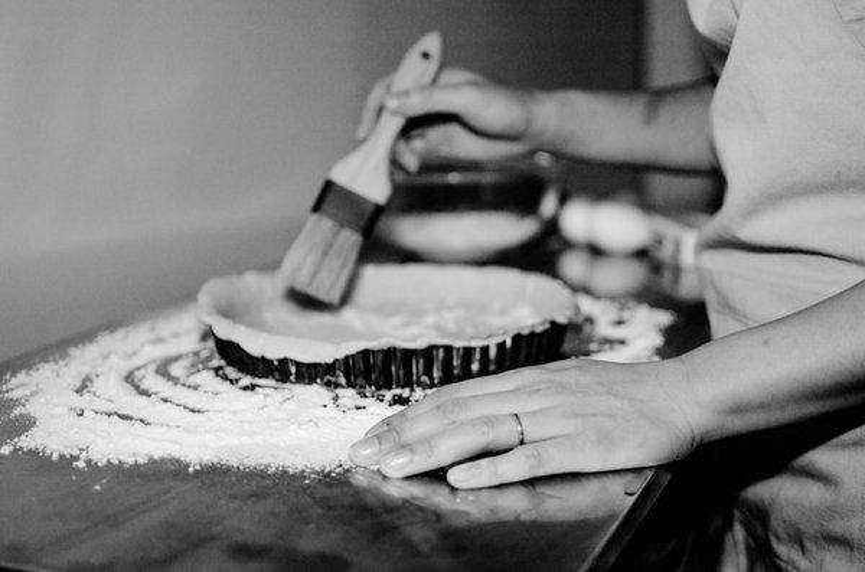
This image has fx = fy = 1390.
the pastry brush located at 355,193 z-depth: 92.3 cm
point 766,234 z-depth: 83.6 cm
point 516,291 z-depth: 95.9 cm
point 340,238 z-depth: 91.4 cm
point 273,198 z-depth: 116.8 cm
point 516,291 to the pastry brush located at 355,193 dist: 13.3 cm
